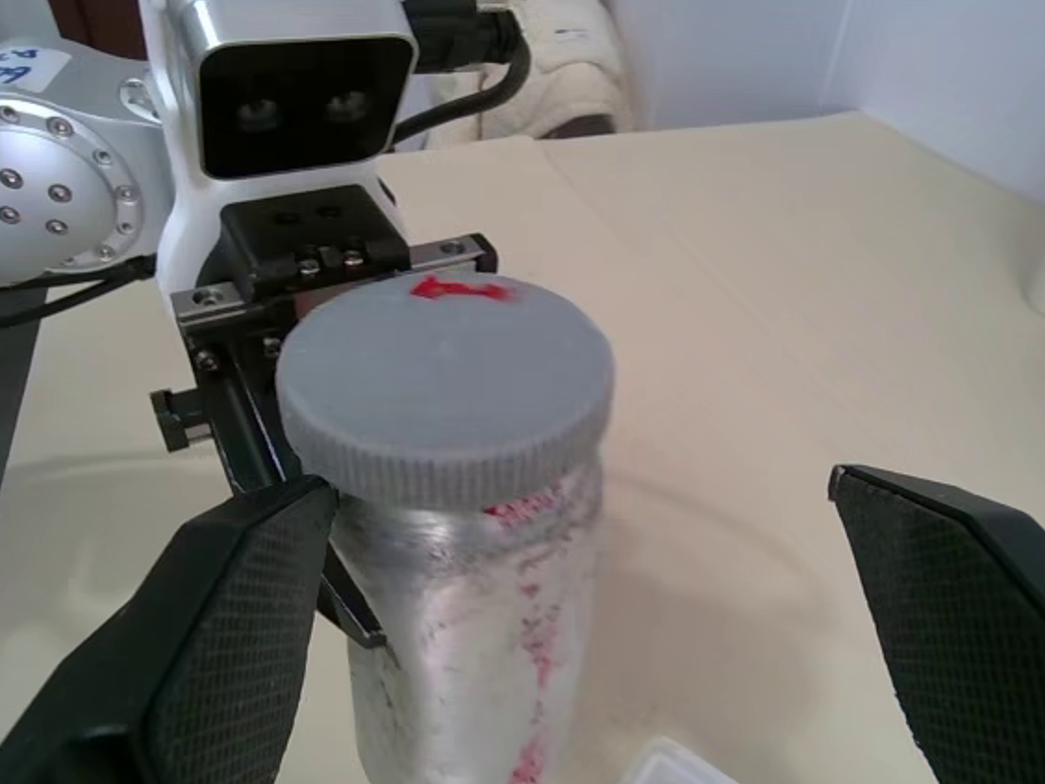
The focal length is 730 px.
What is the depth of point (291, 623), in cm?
8.4
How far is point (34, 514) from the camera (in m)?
0.321
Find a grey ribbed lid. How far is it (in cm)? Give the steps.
Position in the image: (441, 392)
Edges: (278, 390), (610, 390)
Apparent span = 610 - 278 = 332 px
Actual span ≈ 4.9 cm
Depth = focal length * actual span / apparent span = 730 * 4.9 / 332 = 10.8 cm
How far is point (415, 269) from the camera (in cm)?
17.5
